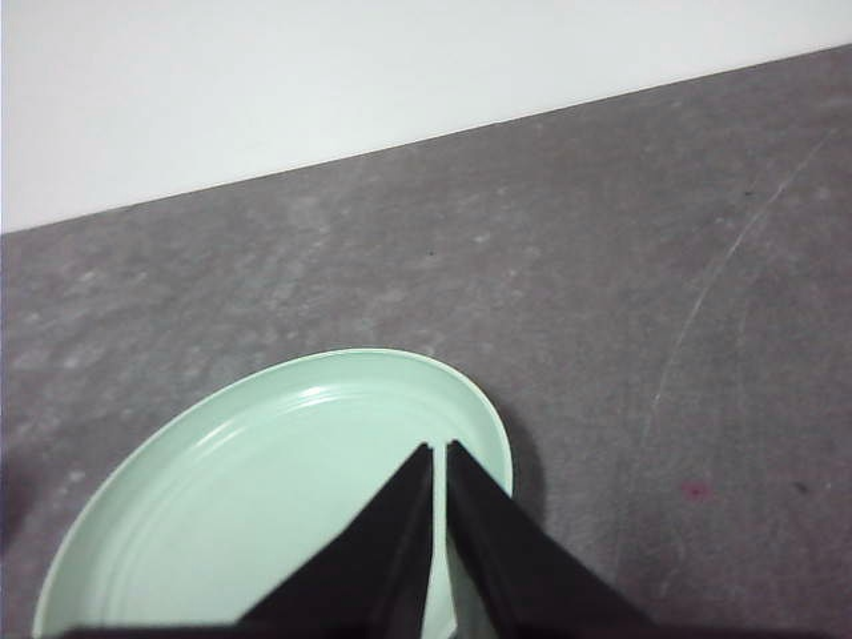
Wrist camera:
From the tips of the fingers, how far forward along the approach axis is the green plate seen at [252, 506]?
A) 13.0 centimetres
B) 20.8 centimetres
A
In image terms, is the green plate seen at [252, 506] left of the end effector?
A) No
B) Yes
B
